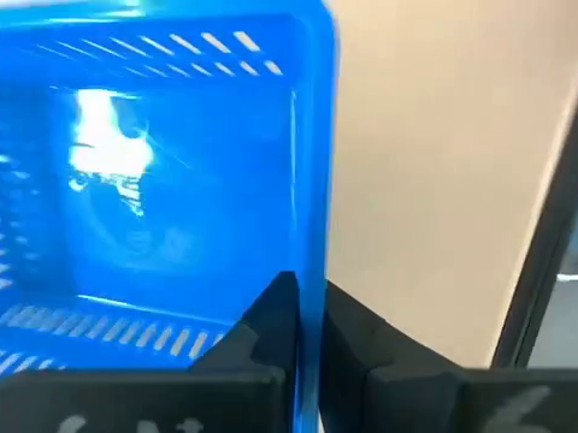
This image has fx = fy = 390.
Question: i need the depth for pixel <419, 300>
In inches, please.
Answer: 9.1 in.

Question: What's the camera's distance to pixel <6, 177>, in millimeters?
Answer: 195 mm.

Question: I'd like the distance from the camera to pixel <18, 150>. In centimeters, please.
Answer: 19.3 cm.

